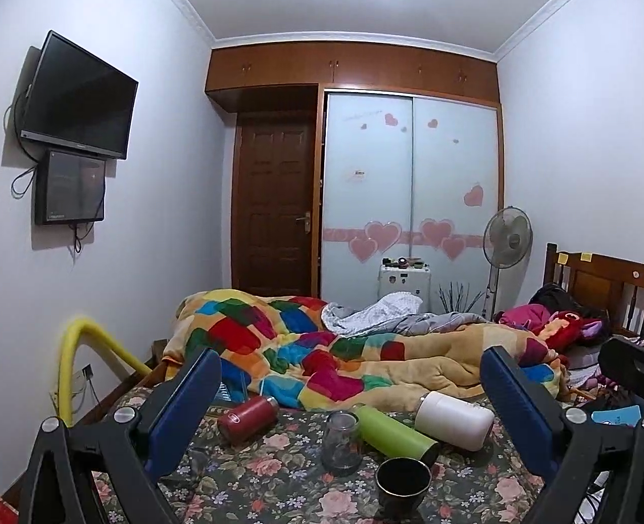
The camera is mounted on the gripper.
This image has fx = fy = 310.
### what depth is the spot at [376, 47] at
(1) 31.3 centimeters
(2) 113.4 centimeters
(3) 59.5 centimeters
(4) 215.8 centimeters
(4)

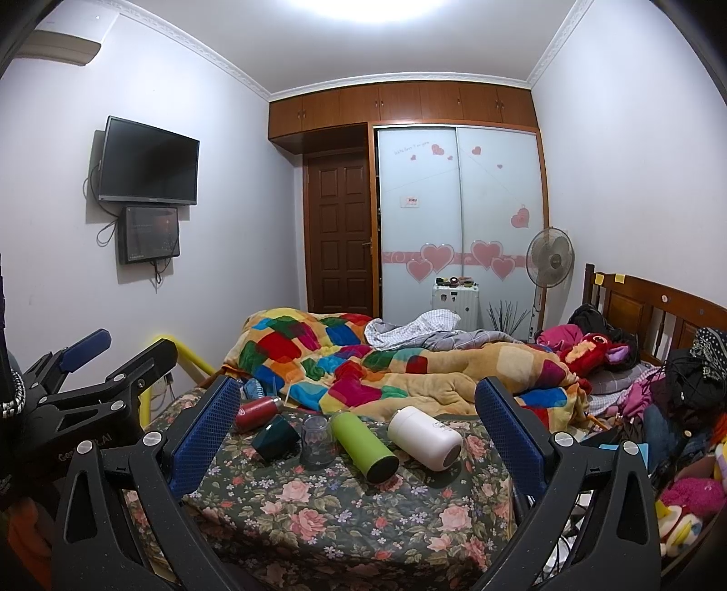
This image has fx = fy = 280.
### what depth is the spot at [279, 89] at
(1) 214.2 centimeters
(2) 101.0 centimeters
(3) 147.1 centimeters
(1)

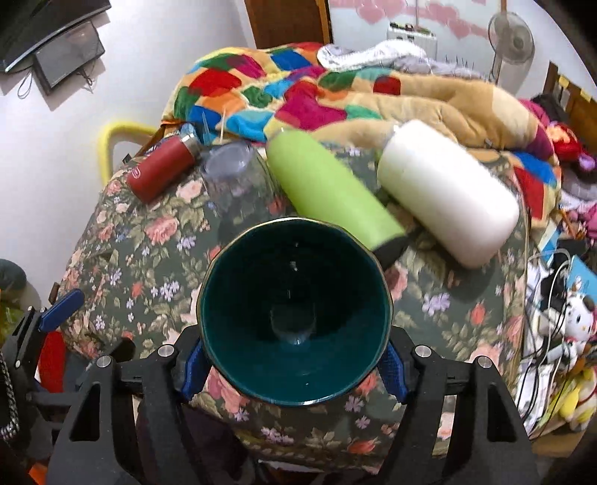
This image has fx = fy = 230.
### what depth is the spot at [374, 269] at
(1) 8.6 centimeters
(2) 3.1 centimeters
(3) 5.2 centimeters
(1)

